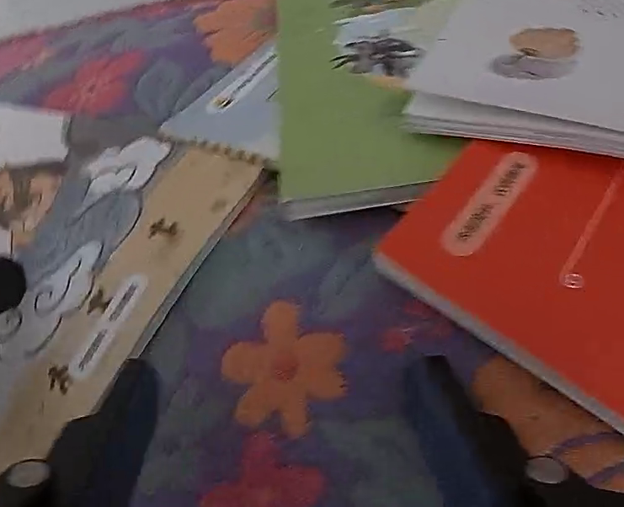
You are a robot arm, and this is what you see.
- range to the surface at (332, 322): 13.4 centimeters
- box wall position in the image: not in frame
- distance the surface at (459, 412) to the surface at (171, 280): 9.3 centimeters
